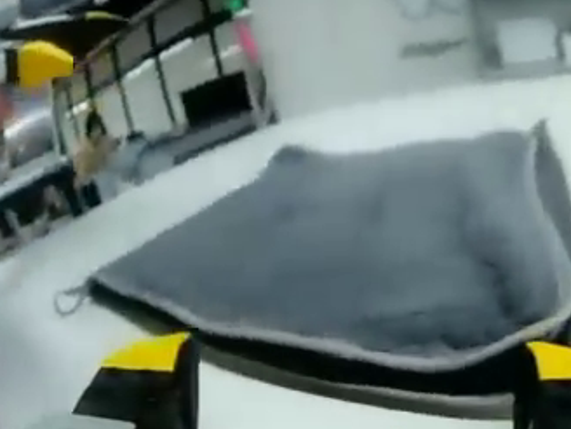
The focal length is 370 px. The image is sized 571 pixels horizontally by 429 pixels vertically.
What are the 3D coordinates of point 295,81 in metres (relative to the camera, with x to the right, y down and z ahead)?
(0.061, -1.105, 2.945)

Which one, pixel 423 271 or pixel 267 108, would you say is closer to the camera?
pixel 423 271

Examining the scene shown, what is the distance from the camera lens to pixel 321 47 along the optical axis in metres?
2.739

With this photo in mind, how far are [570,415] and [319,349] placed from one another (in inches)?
3.90

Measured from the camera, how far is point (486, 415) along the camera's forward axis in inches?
3.99

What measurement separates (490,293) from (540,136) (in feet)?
0.773

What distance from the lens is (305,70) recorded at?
2.871m

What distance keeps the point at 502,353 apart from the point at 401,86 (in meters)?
2.815

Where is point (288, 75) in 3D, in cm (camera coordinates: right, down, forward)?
(0.0, -115.3, 294.8)

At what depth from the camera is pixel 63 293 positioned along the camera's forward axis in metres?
0.315

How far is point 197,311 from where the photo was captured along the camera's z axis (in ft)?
0.656

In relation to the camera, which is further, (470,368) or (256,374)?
(256,374)

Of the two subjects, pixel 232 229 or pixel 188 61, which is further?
pixel 188 61

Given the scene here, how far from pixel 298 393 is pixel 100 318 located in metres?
0.192

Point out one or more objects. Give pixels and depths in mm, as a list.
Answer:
- towel (369,250): 220 mm

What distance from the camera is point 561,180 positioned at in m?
0.204

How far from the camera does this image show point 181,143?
2477mm

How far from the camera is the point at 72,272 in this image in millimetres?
389
